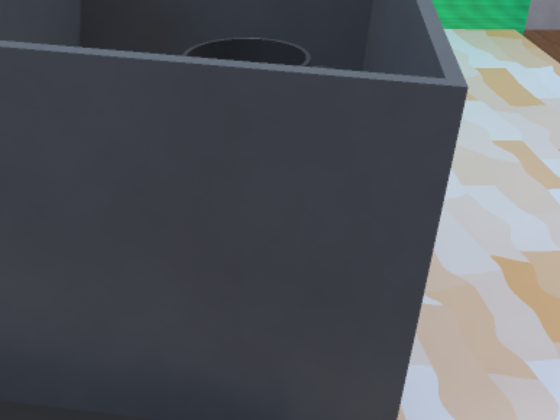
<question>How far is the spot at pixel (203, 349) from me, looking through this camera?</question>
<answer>55.8 cm.</answer>
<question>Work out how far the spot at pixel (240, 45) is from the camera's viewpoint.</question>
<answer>71.1 cm.</answer>
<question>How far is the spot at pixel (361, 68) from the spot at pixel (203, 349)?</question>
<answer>38.7 cm.</answer>
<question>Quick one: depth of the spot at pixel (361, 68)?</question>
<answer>87.1 cm.</answer>
